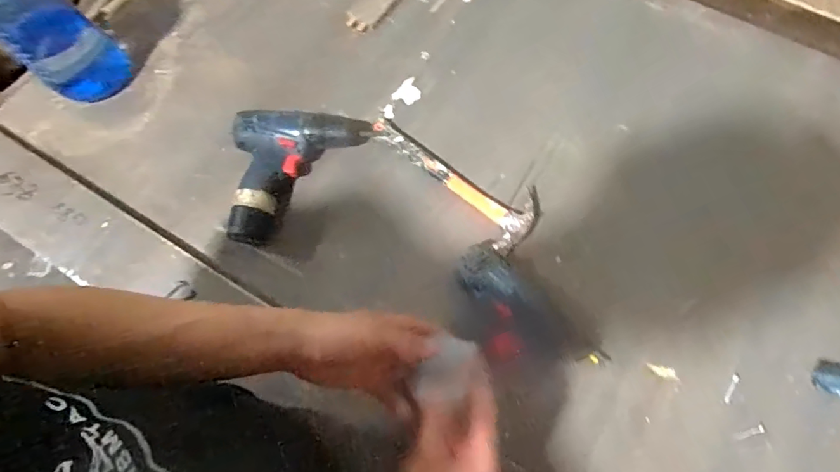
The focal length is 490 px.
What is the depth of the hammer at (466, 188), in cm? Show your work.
Opposite edges: (382, 117), (518, 247)
Actual size across the view ≈ 26.3 cm
Apparent size = sqrt((518 - 382)^2 + (247 - 117)^2) = 188 px
Depth = focal length * actual size / apparent size = 490 * 26.3 / 188 = 68.5 cm
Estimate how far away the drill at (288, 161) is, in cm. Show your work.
Opposite edges: (232, 133), (376, 133)
Actual size across the view ≈ 19.6 cm
Apparent size = 376 - 232 = 144 px
Depth = focal length * actual size / apparent size = 490 * 19.6 / 144 = 66.7 cm
